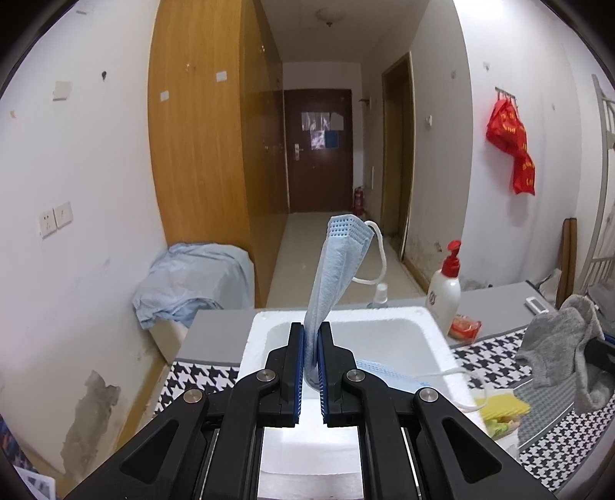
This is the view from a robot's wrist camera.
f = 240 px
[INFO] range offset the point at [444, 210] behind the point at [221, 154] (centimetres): 29
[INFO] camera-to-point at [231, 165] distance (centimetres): 113
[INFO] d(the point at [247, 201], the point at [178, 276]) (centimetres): 56
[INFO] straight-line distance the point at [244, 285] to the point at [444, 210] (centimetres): 138
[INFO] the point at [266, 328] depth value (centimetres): 22
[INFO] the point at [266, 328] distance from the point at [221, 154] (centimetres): 118
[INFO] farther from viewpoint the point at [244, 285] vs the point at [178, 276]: point at [244, 285]
